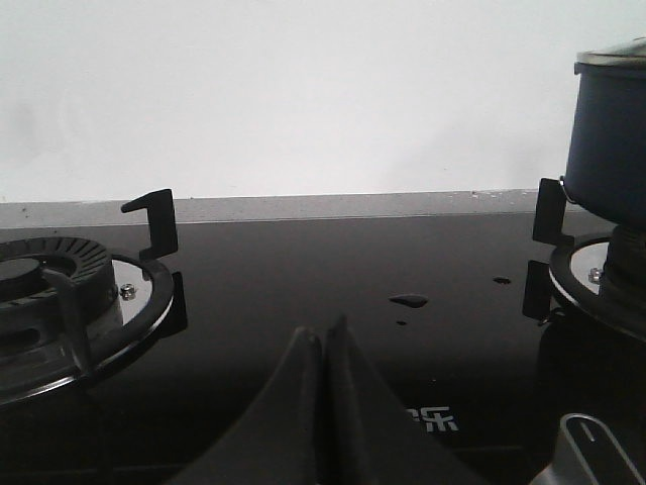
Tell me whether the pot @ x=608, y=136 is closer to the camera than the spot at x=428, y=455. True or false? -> False
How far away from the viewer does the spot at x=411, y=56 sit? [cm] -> 52.3 cm
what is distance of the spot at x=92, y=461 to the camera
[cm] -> 20.8 cm
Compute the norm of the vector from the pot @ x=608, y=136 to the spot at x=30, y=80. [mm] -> 517 mm
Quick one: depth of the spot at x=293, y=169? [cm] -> 55.6 cm
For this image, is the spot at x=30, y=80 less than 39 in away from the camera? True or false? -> True
